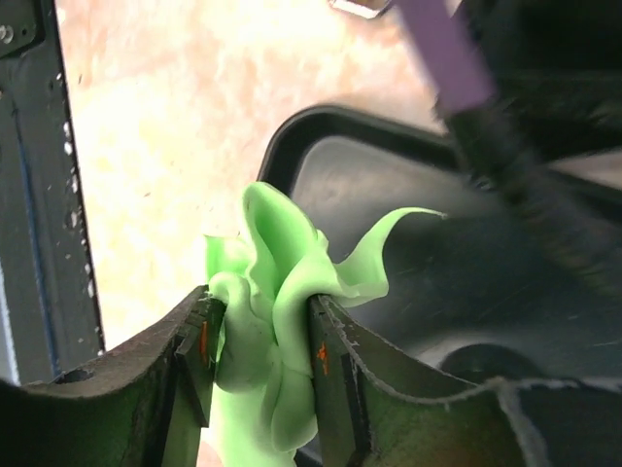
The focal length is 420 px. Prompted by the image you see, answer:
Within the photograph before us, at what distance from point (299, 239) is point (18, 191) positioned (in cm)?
34.9

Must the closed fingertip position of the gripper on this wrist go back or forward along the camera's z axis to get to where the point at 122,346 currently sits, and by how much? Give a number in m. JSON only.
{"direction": "back", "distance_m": 0.060}

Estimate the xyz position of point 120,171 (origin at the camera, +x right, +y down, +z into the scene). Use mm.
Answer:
(-158, -51, 334)

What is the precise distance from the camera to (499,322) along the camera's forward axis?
24.6 cm

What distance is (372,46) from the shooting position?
26.0 centimetres

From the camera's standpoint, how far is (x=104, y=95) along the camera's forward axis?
0.335 metres

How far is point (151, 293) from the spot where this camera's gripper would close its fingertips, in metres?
0.217

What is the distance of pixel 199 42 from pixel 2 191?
25.1 cm

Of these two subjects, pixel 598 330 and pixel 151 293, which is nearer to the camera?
pixel 598 330

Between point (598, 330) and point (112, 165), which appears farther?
point (112, 165)

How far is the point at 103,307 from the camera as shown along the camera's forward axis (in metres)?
0.351

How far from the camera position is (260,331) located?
130 mm

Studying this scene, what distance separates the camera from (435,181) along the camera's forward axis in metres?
0.253

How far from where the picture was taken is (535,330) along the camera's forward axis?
0.240 metres

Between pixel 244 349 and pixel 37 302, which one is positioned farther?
pixel 37 302

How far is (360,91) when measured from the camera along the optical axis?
26.4cm

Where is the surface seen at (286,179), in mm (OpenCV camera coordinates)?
(-17, -35, 277)

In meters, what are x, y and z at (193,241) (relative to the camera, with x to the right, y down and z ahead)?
(-0.089, 0.006, 0.314)

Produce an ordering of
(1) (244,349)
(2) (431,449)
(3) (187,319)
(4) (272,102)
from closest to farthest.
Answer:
1. (2) (431,449)
2. (3) (187,319)
3. (1) (244,349)
4. (4) (272,102)

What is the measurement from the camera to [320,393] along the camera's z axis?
0.114 metres

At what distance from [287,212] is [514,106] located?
8.6 cm

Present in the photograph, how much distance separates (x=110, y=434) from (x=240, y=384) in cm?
8.3

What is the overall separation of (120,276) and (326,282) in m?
0.265

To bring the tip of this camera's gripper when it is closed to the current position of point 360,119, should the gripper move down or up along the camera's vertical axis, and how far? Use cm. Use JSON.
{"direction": "up", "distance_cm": 8.6}

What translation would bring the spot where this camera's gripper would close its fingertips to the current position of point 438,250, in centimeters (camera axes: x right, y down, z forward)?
(9.2, -1.1, 10.7)

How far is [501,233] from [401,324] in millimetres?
78

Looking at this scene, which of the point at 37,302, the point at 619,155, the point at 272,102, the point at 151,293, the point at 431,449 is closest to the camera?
the point at 431,449
